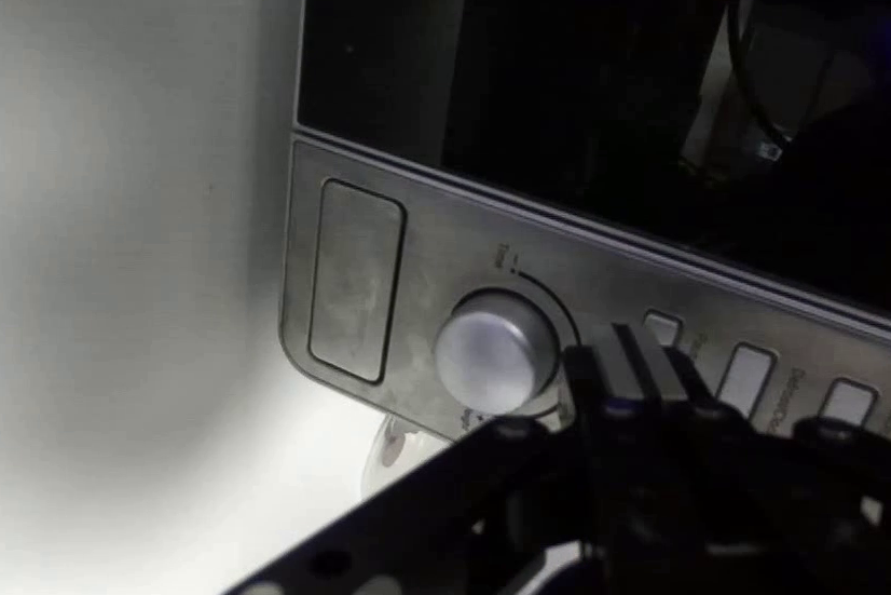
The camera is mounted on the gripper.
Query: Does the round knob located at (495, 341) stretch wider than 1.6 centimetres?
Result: yes
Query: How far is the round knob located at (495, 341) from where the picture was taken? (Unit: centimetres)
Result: Looks like 20.0 centimetres.
